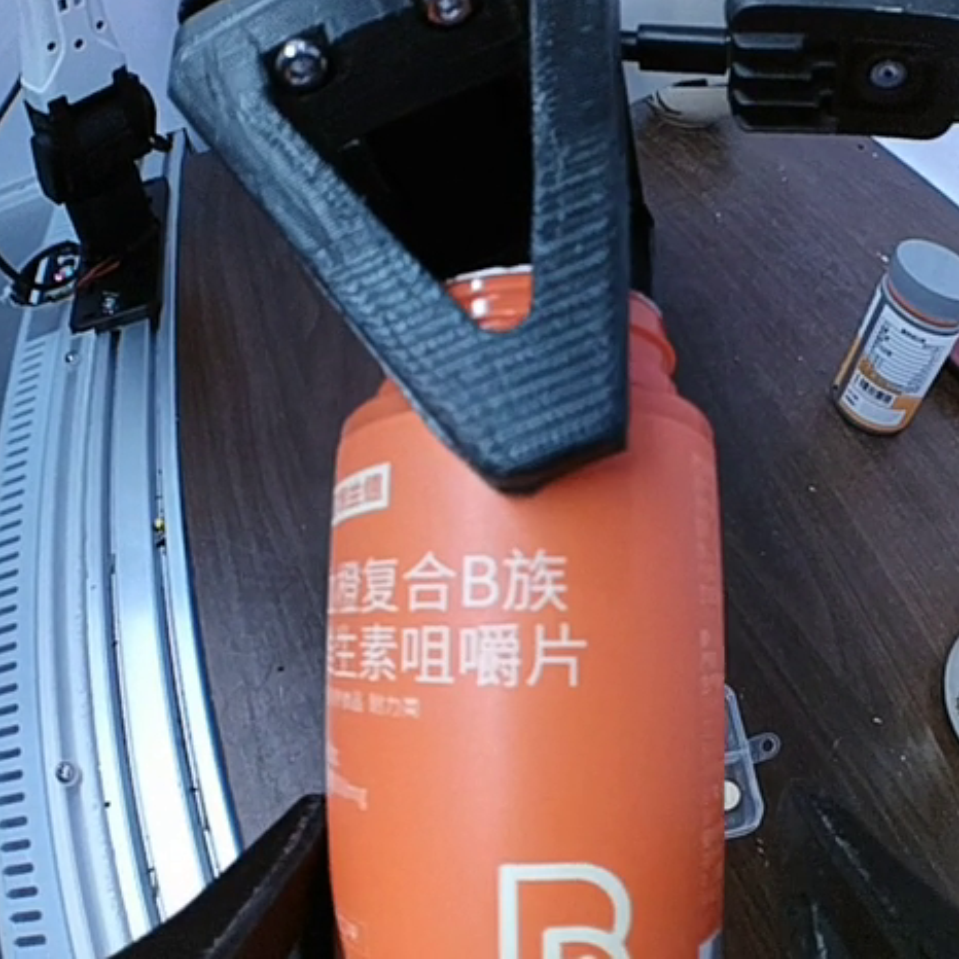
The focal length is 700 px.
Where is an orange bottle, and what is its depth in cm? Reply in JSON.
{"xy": [527, 731], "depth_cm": 6.6}
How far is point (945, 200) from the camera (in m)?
0.593
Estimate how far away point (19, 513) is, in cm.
31.4
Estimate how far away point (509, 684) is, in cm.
6.7
